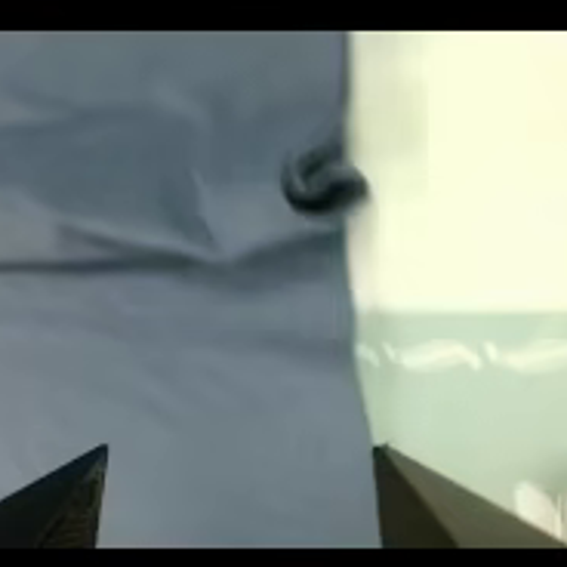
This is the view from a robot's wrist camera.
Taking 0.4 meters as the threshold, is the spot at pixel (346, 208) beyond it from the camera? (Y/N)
N

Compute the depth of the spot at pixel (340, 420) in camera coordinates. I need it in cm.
It's about 30.2 centimeters away.

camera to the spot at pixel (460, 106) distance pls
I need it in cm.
I'd say 22.7 centimeters.

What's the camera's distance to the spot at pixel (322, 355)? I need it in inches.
Its depth is about 11.5 inches.

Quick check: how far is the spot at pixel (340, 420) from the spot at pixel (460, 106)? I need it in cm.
Around 13.9 centimeters.

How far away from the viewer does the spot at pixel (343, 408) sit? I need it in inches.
Maybe 11.8 inches.

